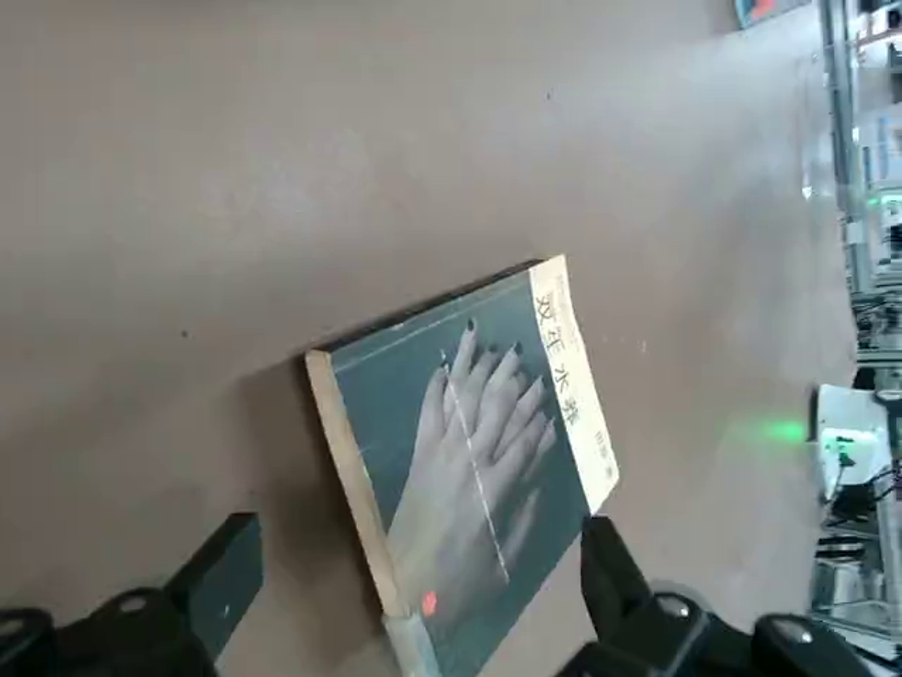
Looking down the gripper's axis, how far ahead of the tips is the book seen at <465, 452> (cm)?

About 10.0 cm, forward only.

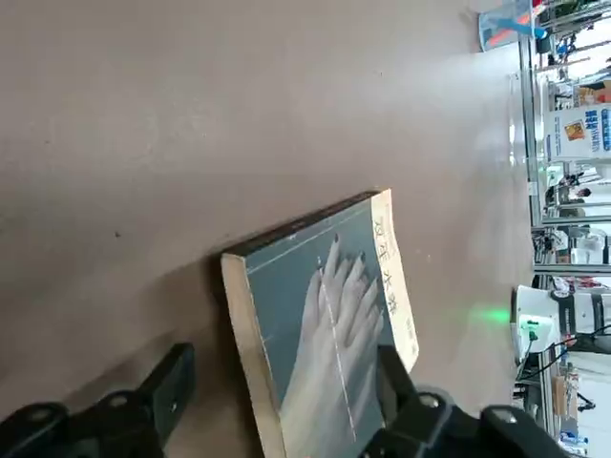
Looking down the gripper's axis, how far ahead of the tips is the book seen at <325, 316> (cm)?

About 6.0 cm, forward only.

